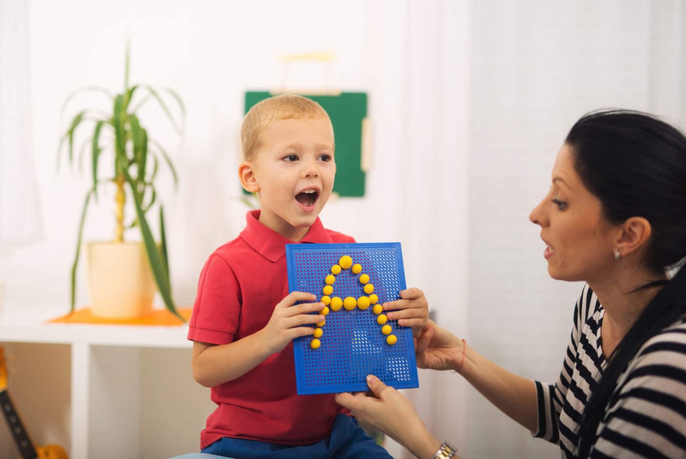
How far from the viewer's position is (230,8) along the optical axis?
2057 millimetres

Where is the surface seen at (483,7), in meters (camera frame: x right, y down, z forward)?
(0.46, -0.72, 1.85)

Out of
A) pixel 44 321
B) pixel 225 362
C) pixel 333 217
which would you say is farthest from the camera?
pixel 333 217

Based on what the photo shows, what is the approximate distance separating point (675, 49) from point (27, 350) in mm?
2537

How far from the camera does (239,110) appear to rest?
2.05 meters

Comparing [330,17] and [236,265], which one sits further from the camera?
[330,17]

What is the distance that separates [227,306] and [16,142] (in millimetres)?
1476

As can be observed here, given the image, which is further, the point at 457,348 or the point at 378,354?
the point at 457,348

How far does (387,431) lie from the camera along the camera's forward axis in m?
0.96

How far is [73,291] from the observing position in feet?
5.77

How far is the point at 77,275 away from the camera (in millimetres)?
2115

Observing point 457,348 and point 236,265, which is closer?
point 236,265

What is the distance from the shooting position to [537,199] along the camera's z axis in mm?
1862

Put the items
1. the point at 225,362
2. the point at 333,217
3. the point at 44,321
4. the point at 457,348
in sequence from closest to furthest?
the point at 225,362
the point at 457,348
the point at 44,321
the point at 333,217

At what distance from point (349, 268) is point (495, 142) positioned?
3.43ft

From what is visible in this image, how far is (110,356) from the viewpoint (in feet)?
6.06

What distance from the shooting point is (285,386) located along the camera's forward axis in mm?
1050

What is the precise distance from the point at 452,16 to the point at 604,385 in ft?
4.26

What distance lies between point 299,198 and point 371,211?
0.83 metres

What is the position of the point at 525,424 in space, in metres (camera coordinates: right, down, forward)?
(0.41, 0.43, 1.26)

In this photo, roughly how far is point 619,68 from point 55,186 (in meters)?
2.04

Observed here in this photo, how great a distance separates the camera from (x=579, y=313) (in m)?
1.22

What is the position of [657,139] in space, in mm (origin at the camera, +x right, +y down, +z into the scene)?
(492, -142, 888)
